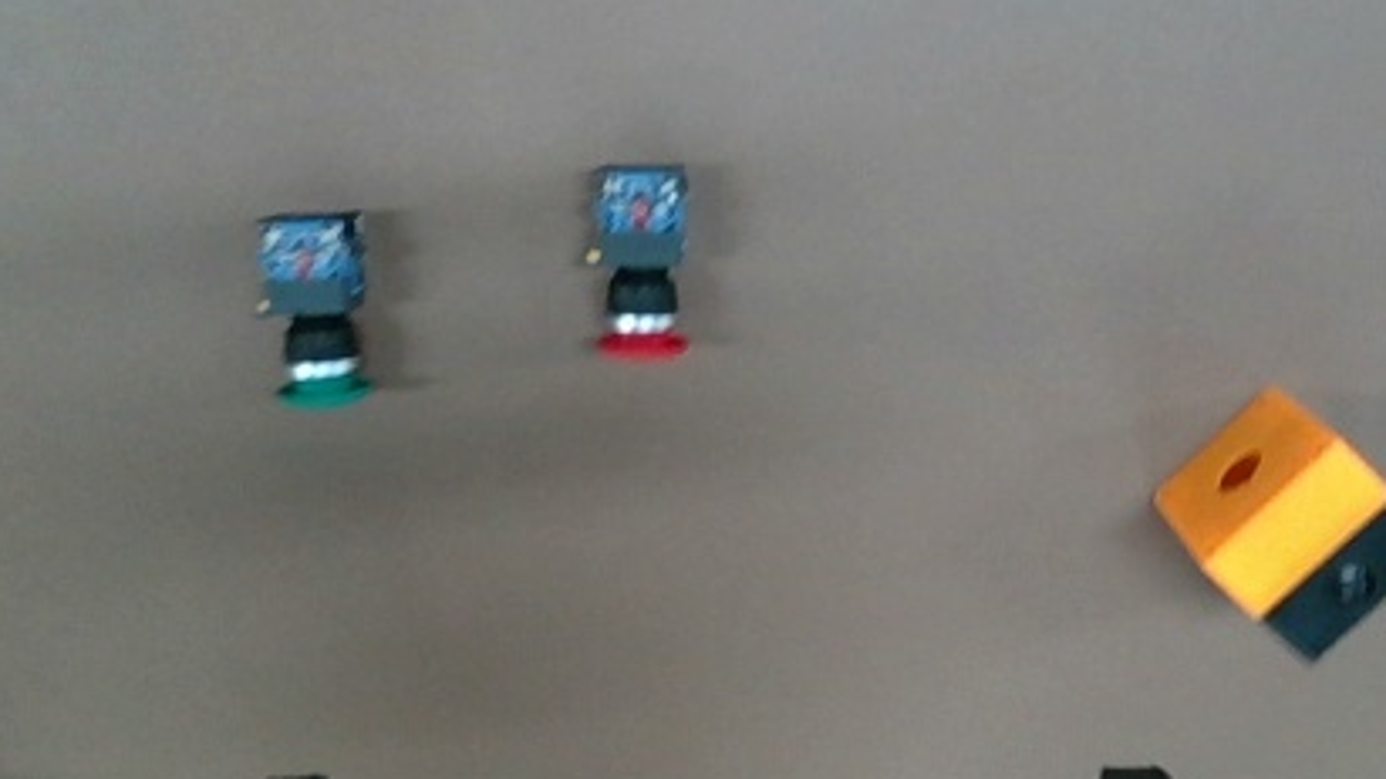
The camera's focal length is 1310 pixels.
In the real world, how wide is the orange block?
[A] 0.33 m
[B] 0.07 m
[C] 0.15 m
[B] 0.07 m

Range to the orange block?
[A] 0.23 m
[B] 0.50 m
[B] 0.50 m

